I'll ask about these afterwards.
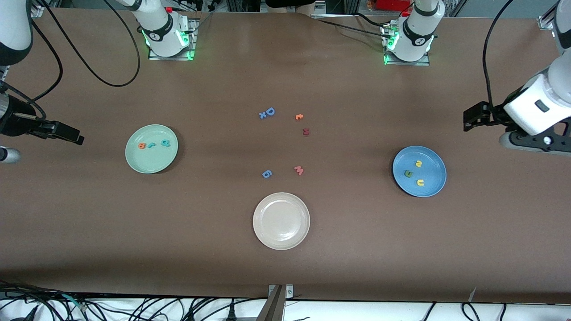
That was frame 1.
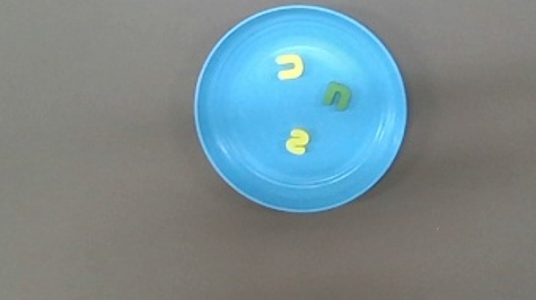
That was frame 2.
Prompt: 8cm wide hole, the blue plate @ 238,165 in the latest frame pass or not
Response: no

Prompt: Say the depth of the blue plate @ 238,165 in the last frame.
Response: It's roughly 58.7cm from the lens.

